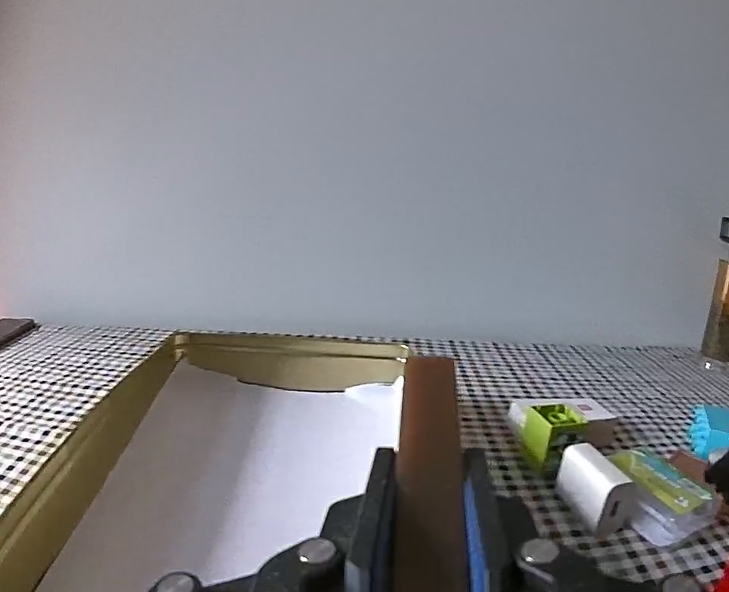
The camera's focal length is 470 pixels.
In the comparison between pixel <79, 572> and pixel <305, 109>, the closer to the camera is pixel <79, 572>.
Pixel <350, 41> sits 49.0 centimetres from the camera.
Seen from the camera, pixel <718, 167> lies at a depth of 52.7 centimetres.
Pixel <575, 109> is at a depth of 51.1 centimetres.
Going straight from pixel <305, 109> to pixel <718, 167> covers 59.3 centimetres.
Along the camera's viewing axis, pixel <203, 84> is 49.6 centimetres out.
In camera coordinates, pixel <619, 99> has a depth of 50.7 centimetres.
